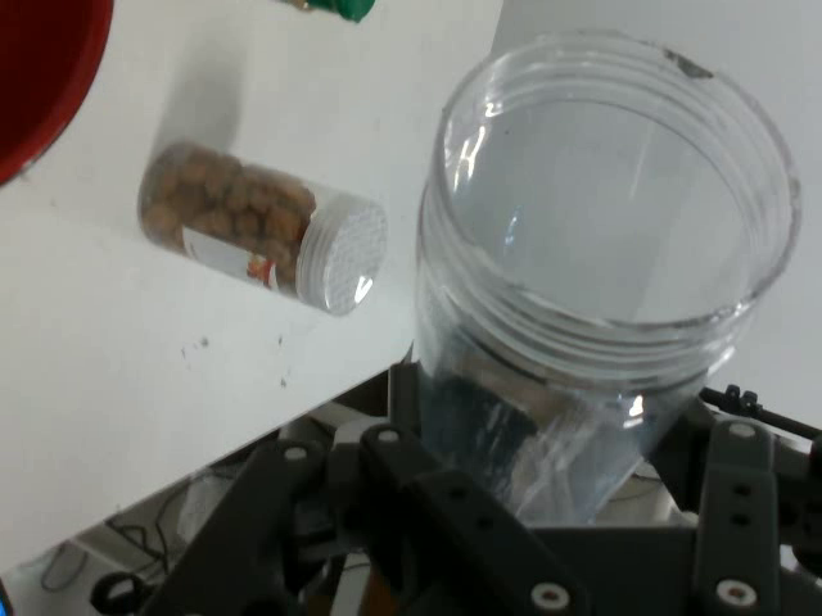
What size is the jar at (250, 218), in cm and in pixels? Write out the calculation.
Actual size ≈ 13.5 cm
Opposite edges: (143, 177), (378, 268)
Size in the image = √((378 − 143)² + (268 − 177)²) = 252 px
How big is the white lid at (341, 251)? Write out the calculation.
Actual size ≈ 5.8 cm
Opposite edges: (319, 307), (362, 201)
Size in the image = √((362 − 319)² + (307 − 201)²) = 114 px
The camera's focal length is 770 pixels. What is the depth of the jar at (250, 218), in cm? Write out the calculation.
Distance from the camera = focal length × actual size ÷ size in the image = 770 × 13.5 ÷ 252 = 41.2 cm
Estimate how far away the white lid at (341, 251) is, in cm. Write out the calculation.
Distance from the camera = focal length × actual size ÷ size in the image = 770 × 5.8 ÷ 114 = 39.2 cm
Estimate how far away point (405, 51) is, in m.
0.644
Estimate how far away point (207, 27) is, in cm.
42.7
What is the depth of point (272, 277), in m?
0.400
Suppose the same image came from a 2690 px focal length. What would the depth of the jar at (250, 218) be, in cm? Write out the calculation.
Distance from the camera = focal length × actual size ÷ size in the image = 2690 × 13.5 ÷ 252 = 144.1 cm
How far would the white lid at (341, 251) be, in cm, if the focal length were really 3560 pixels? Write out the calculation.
Distance from the camera = focal length × actual size ÷ size in the image = 3560 × 5.8 ÷ 114 = 181.1 cm
